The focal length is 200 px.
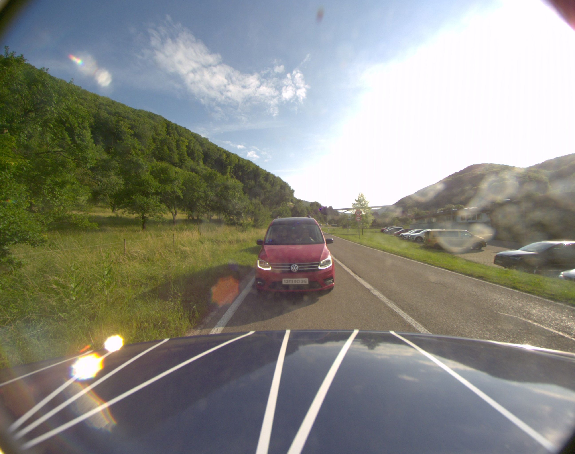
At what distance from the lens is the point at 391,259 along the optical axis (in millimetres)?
9198

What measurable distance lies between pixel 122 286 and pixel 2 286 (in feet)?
6.73

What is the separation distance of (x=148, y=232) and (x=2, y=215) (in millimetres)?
18089

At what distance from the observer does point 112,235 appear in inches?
638

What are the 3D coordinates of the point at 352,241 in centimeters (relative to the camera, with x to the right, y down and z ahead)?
(582, 113, 1846)

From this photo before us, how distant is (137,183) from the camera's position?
61.6 ft

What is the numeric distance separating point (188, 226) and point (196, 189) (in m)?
4.55

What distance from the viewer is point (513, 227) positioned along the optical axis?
2544 centimetres

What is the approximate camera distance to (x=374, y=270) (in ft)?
23.1

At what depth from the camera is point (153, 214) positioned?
1922 centimetres

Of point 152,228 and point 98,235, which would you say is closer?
point 98,235

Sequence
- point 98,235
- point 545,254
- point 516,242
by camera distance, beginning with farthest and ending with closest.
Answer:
point 516,242 → point 98,235 → point 545,254

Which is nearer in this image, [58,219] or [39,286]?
[39,286]

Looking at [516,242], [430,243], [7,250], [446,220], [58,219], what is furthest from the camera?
[446,220]

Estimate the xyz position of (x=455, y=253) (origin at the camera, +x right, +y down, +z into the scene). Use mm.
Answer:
(14874, 2146, 18006)

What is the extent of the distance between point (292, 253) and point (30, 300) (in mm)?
5732

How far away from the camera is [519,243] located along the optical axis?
22.5 meters

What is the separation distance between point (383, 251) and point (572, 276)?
6.50 m

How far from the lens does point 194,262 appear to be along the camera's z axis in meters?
9.06

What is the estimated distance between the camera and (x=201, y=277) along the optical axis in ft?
18.6

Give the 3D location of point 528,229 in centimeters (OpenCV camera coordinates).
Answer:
(2626, -2, 2207)

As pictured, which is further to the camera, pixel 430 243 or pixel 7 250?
pixel 430 243

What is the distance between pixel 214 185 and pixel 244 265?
22.8 m
